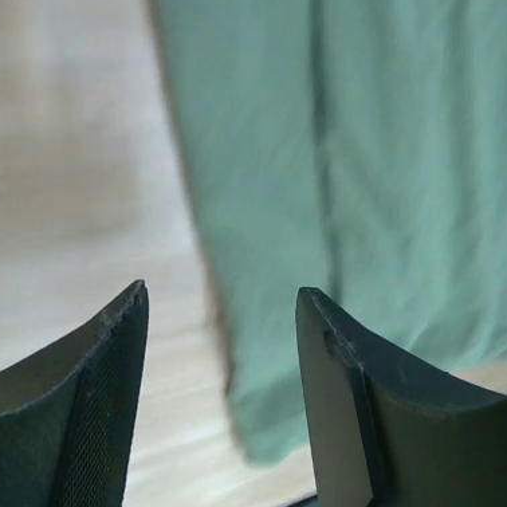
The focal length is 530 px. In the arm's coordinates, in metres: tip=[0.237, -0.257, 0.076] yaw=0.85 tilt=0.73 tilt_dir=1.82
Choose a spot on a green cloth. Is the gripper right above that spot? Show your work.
Green cloth: pixel (353, 48)
Spot straight below the gripper: (153, 238)
Offset right in the image ≈ 0.085 m
Offset up in the image ≈ 0.070 m
Image right, in the arm's axes = (cos(yaw), sin(yaw)) = (cos(0.85), sin(0.85)) = (0.660, 0.751)
Image up, in the arm's axes = (-sin(yaw), cos(yaw)) = (-0.751, 0.660)
Move = offset right * image right + offset up * image up = 0.085 * (0.660, 0.751) + 0.070 * (-0.751, 0.660) = (0.004, 0.110) m
New position = tip + move = (0.237, -0.257) + (0.004, 0.110) = (0.241, -0.147) m
Length of the move = sqrt(0.004^2 + 0.110^2) = 0.110 m
Lined up (within 0.02 m)? 0.110 >= 0.02, so no
